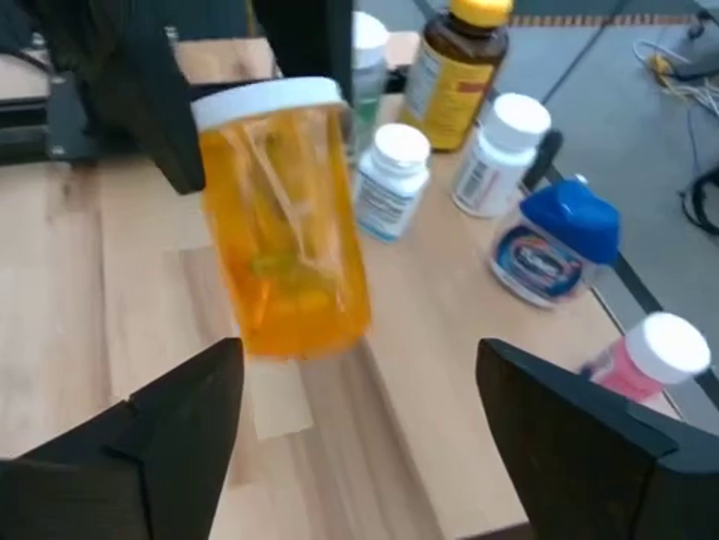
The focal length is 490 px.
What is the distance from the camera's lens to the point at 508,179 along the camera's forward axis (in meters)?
0.401

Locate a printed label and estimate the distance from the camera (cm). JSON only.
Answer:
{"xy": [542, 267], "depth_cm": 35.9}

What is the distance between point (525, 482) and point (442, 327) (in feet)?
0.917

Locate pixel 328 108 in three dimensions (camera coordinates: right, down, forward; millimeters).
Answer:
(-8, -41, 125)

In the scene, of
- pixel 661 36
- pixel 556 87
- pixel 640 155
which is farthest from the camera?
pixel 661 36

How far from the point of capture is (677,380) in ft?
0.974

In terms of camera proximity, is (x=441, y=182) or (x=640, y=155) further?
(x=640, y=155)

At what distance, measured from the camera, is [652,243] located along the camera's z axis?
1818 millimetres

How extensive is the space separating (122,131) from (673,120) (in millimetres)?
2534

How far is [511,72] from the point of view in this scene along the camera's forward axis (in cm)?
233.2

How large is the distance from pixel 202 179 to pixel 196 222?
33.2cm

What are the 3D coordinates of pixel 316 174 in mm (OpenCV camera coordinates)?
(-11, -24, 125)

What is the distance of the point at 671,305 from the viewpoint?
1.662m

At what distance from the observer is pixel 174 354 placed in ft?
1.188

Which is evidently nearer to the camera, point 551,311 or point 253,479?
point 253,479

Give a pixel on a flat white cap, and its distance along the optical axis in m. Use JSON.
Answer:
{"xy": [270, 101], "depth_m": 0.116}

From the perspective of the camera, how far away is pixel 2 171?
42.9 cm

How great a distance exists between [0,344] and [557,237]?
0.406m

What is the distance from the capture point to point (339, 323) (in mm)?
134
